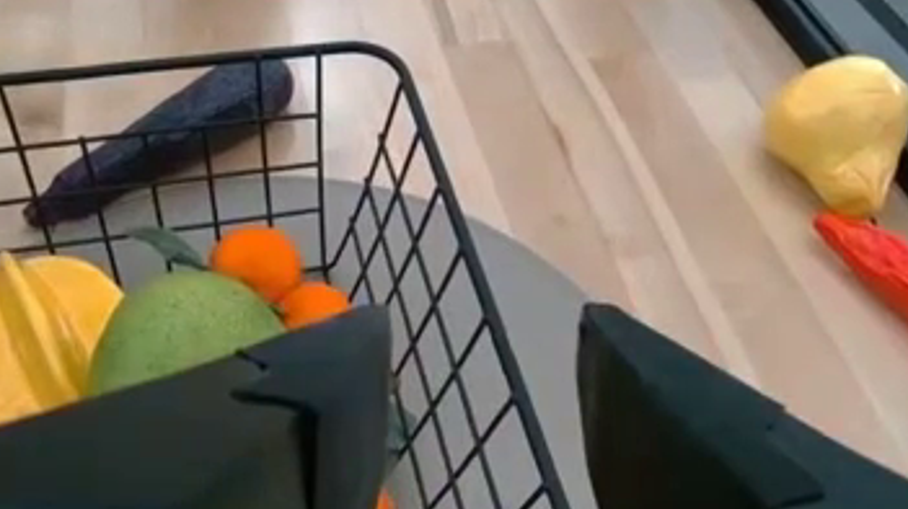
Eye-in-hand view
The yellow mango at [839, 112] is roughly 2.9 inches across.
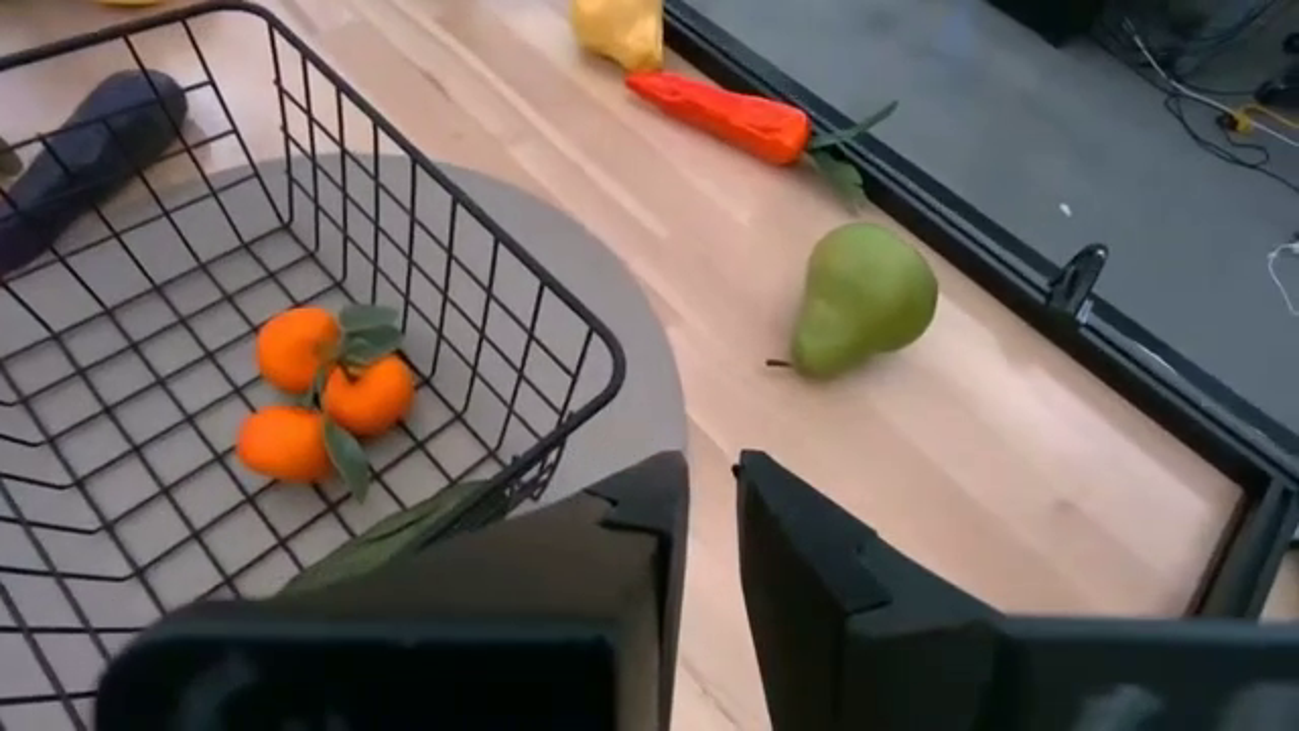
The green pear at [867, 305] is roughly 3.1 inches across.
